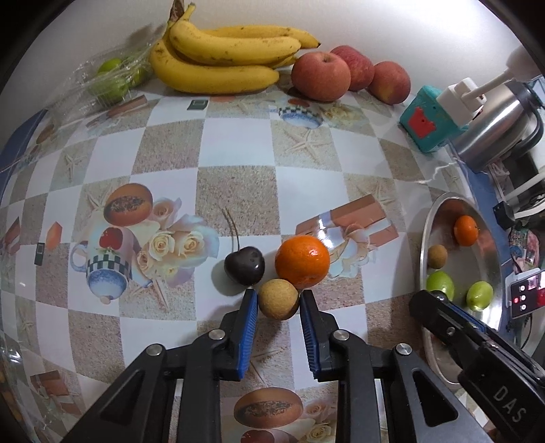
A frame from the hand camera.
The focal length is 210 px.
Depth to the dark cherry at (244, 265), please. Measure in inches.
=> About 5.2 inches
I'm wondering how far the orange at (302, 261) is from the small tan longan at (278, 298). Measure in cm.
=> About 2.7 centimeters
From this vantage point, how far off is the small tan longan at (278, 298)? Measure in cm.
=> About 11.7 centimeters
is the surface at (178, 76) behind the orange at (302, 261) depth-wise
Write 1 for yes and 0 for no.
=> 1
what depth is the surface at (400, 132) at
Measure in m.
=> About 0.239 meters
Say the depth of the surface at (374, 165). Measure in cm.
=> About 20.2 centimeters
